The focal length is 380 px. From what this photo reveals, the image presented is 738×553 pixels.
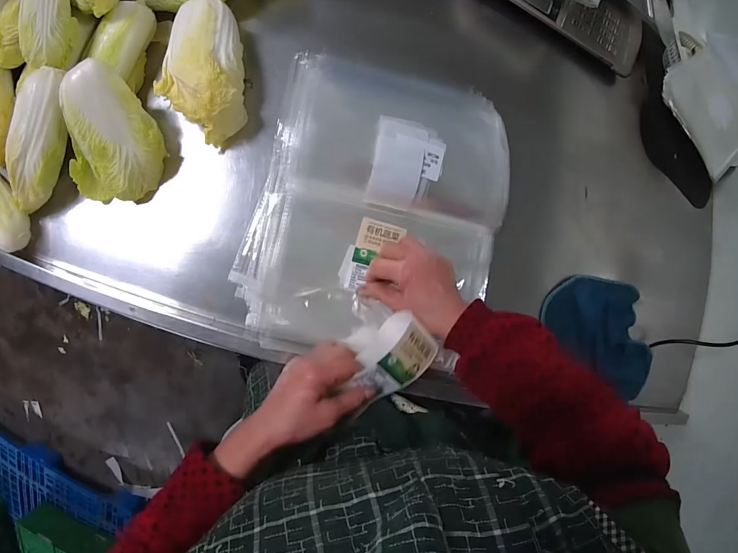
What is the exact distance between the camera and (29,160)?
0.315 meters

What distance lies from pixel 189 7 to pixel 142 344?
112.2 centimetres

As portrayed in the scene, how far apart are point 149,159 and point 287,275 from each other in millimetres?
217

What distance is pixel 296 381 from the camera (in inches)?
12.98

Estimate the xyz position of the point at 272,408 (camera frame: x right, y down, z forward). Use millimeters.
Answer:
(-83, 120, 323)

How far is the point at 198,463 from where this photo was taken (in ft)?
0.970

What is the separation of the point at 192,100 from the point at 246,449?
0.367 meters

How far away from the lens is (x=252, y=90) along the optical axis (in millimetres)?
439

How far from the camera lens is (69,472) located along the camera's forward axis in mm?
1005

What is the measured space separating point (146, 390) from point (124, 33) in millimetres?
1175

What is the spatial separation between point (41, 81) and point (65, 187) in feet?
0.567

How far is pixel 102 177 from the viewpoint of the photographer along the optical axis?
363 millimetres

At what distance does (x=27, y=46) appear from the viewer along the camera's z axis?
0.265 m

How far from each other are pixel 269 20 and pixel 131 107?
24.8cm

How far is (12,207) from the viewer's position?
34.3 centimetres

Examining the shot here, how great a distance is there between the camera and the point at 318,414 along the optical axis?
0.327 metres

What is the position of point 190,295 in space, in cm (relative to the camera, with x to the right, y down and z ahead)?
(-21.8, 2.5, 43.4)

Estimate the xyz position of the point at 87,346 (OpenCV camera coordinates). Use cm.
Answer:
(-98.8, 26.9, 108.1)
